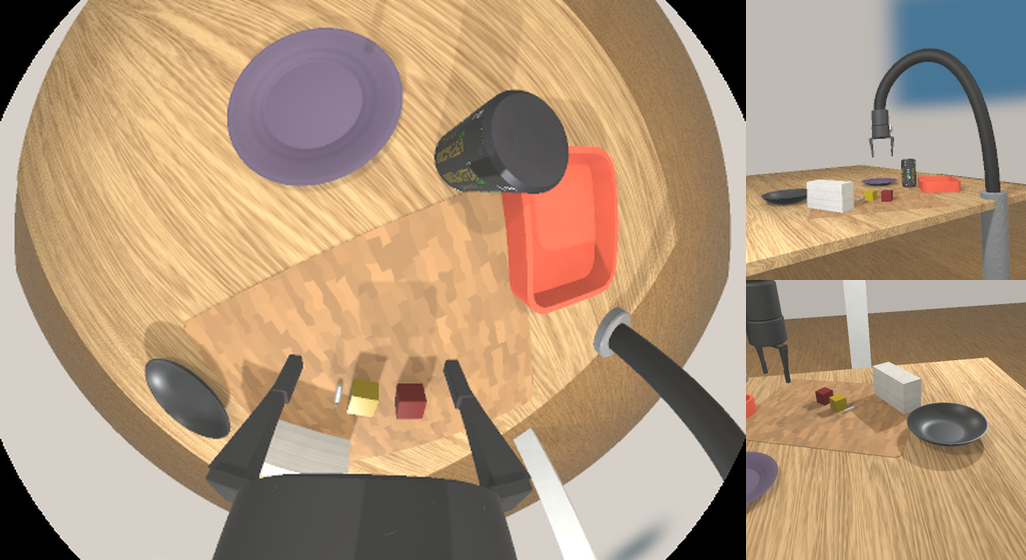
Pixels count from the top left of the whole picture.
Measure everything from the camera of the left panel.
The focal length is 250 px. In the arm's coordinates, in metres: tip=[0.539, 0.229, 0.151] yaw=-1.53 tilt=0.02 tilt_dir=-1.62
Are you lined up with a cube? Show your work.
Cube: at (363, 397)
Going straight down, the gripper lands at: (372, 278)
Error right in the image ≈ -0.008 m
Error up in the image ≈ -0.140 m
Image right, in the arm's axes = (cos(yaw), sin(yaw)) = (cos(-1.53), sin(-1.53)) = (0.041, -0.999)
Image up, in the arm's axes = (-sin(yaw), cos(yaw)) = (0.999, 0.041)
Move = error right × image right + error up × image up = -0.008 × (0.041, -0.999) + (-0.140) × (0.999, 0.041) = (-0.140, 0.002) m
Goal = tip + move = (0.539, 0.229) + (-0.140, 0.002) = (0.399, 0.231) m
Distance to move = √((-0.140)² + 0.002²) = 0.140 m
Lined up (within 0.02 m)? 0.140 ≥ 0.02, so no
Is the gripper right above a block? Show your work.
Block: at (305, 452)
Going straight down, the gripper lands at: (372, 278)
Error right in the image ≈ -0.094 m
Error up in the image ≈ -0.258 m
Image right, in the arm's axes = (cos(yaw), sin(yaw)) = (cos(-1.53), sin(-1.53)) = (0.041, -0.999)
Image up, in the arm's axes = (-sin(yaw), cos(yaw)) = (0.999, 0.041)
Move = error right × image right + error up × image up = -0.094 × (0.041, -0.999) + (-0.258) × (0.999, 0.041) = (-0.262, 0.083) m
Goal = tip + move = (0.539, 0.229) + (-0.262, 0.083) = (0.277, 0.312) m
Distance to move = √((-0.262)² + 0.083²) = 0.275 m
Lined up (within 0.02 m)? 0.275 ≥ 0.02, so no
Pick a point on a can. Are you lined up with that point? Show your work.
Can: at (504, 148)
Going straight down, the gripper lands at: (372, 278)
Error right in the image ≈ 0.070 m
Error up in the image ≈ 0.117 m
Image right, in the arm's axes = (cos(yaw), sin(yaw)) = (cos(-1.53), sin(-1.53)) = (0.041, -0.999)
Image up, in the arm's axes = (-sin(yaw), cos(yaw)) = (0.999, 0.041)
Move = error right × image right + error up × image up = 0.070 × (0.041, -0.999) + 0.117 × (0.999, 0.041) = (0.120, -0.065) m
Goal = tip + move = (0.539, 0.229) + (0.120, -0.065) = (0.659, 0.164) m
Distance to move = √(0.120² + (-0.065)²) = 0.136 m
Lined up (within 0.02 m)? 0.136 ≥ 0.02, so no
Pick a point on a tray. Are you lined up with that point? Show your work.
Tray: at (564, 234)
Going straight down, the gripper lands at: (372, 278)
Error right in the image ≈ 0.234 m
Error up in the image ≈ 0.064 m
Image right, in the arm's axes = (cos(yaw), sin(yaw)) = (cos(-1.53), sin(-1.53)) = (0.041, -0.999)
Image up, in the arm's axes = (-sin(yaw), cos(yaw)) = (0.999, 0.041)
Move = error right × image right + error up × image up = 0.234 × (0.041, -0.999) + 0.064 × (0.999, 0.041) = (0.074, -0.231) m
Goal = tip + move = (0.539, 0.229) + (0.074, -0.231) = (0.613, -0.002) m
Distance to move = √(0.074² + (-0.231)²) = 0.243 m
Lined up (within 0.02 m)? 0.243 ≥ 0.02, so no
